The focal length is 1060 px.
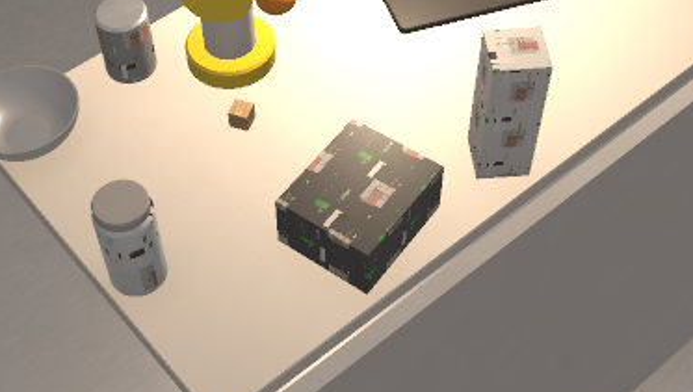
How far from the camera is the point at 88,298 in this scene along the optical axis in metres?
2.117

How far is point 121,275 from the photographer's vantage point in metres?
1.242

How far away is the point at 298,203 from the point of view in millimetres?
1267

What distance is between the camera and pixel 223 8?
4.516ft

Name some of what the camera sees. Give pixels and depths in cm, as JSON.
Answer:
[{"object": "can", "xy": [125, 39], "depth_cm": 142.3}, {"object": "box", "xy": [508, 101], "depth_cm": 127.9}]

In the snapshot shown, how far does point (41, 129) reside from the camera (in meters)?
1.439

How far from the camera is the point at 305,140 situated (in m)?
1.434

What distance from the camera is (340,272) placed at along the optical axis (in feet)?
4.232

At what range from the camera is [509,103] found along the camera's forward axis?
4.205ft

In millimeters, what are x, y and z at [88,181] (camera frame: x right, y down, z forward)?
(-343, -19, 1390)
